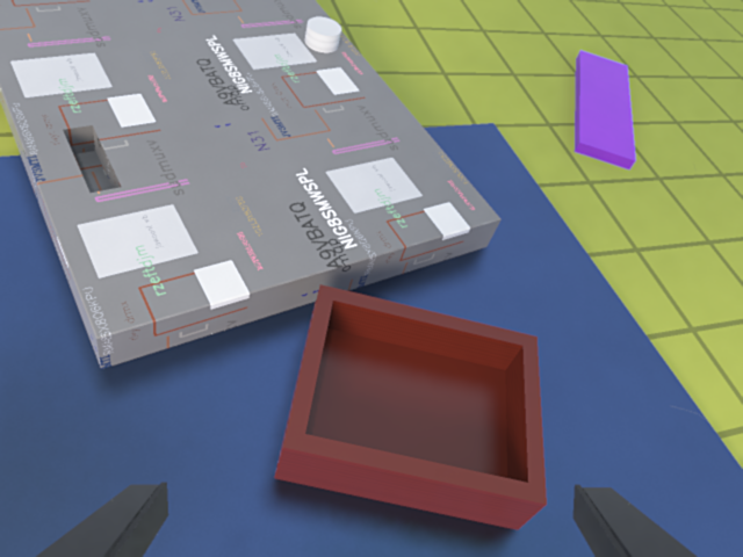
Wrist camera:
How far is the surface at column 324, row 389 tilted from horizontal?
0 deg.
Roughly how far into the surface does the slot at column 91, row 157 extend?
1.3 cm.
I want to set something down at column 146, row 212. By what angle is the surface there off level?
0 deg.
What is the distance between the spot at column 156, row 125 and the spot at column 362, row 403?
14.5 cm.
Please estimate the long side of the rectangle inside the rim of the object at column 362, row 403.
7.0 cm.
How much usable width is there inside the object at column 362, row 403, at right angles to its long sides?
5.2 cm.
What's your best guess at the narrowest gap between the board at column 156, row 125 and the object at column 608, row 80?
9.8 cm.
